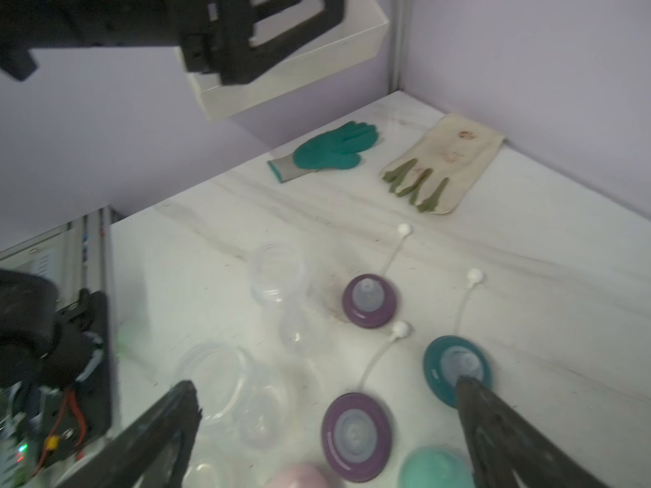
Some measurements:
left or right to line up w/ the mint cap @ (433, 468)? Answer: right
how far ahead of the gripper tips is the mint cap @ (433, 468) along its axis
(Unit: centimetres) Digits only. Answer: 6.3
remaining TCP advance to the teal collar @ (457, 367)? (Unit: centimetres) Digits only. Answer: 13.4
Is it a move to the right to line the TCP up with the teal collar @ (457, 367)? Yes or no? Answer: Yes
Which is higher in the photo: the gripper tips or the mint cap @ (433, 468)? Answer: The gripper tips
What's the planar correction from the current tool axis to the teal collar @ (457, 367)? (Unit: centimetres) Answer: 13.5 right, 14.6 down
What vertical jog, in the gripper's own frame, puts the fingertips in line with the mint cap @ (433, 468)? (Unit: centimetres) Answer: 17.6 down
